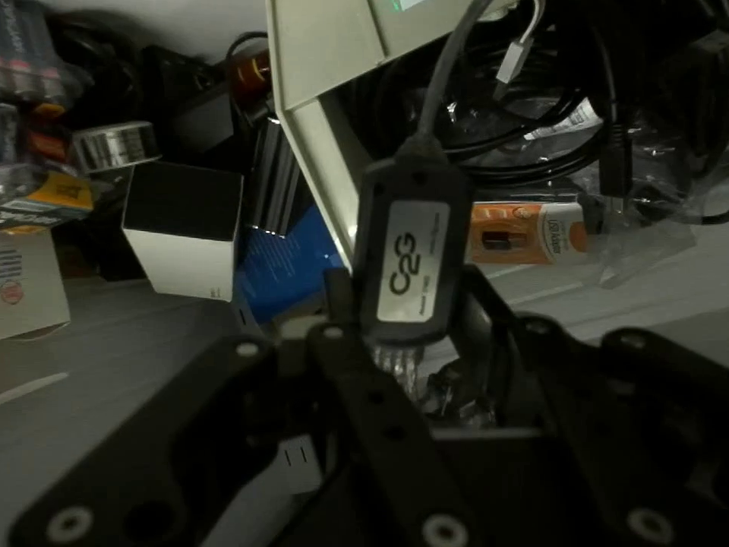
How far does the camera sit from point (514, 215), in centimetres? About 34.5 centimetres.
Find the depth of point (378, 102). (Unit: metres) About 0.268 metres.
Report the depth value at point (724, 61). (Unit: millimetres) About 241 millimetres.
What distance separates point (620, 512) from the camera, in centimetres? About 7.5 centimetres.
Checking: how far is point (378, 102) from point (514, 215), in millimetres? About 124 millimetres.
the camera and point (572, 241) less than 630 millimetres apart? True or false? True.
